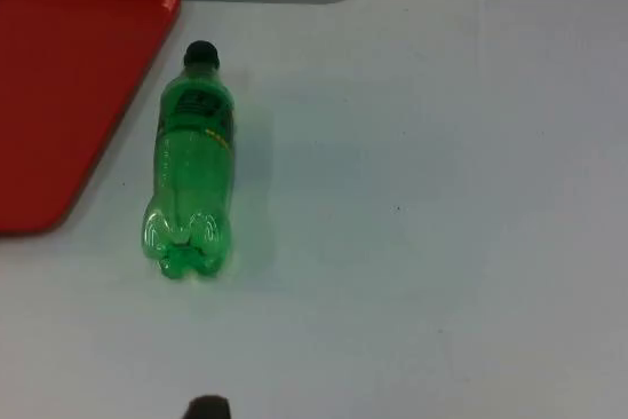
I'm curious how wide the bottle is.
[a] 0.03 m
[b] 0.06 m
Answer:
b
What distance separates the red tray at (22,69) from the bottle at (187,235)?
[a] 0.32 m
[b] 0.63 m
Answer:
a
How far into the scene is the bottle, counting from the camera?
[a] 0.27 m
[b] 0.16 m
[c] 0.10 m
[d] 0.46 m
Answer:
d
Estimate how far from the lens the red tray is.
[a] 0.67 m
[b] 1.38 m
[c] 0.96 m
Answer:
a
